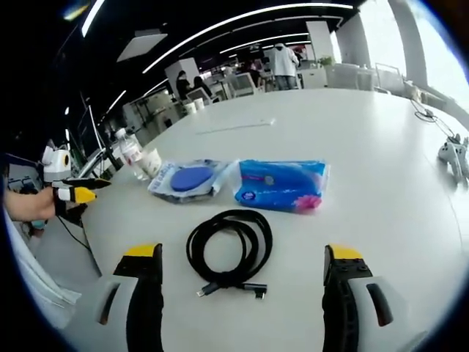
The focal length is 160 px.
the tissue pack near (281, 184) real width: 2.8 in
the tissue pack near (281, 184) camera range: 8.9 in
